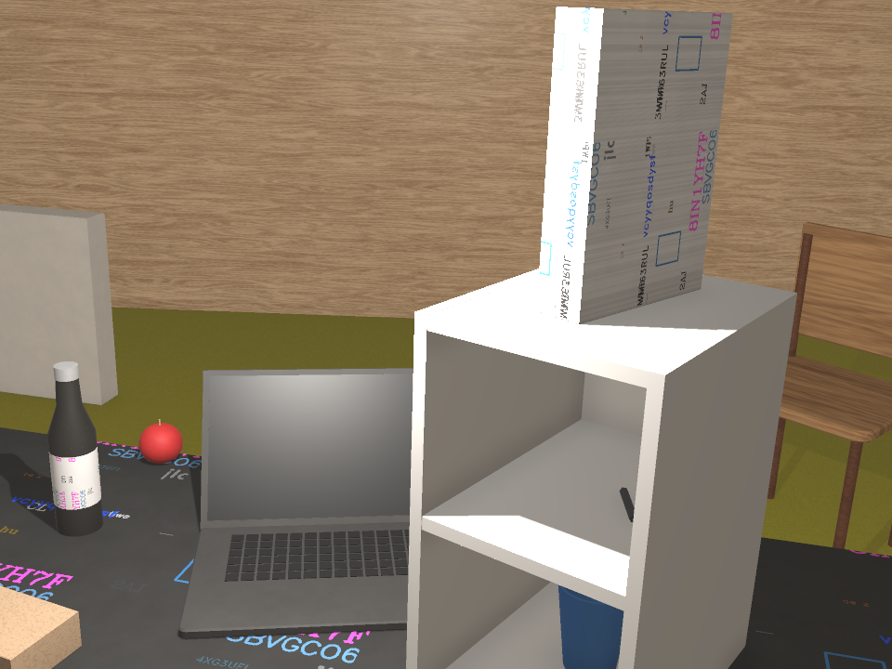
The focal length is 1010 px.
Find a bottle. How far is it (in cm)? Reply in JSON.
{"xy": [73, 458], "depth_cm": 130.0}
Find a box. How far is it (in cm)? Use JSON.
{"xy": [629, 157], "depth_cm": 88.4}
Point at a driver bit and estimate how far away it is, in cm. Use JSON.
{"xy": [627, 503], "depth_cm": 99.3}
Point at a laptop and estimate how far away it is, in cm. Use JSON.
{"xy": [302, 503], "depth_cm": 136.4}
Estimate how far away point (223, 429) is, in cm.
137.2
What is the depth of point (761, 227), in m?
4.528
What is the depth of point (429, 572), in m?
1.004
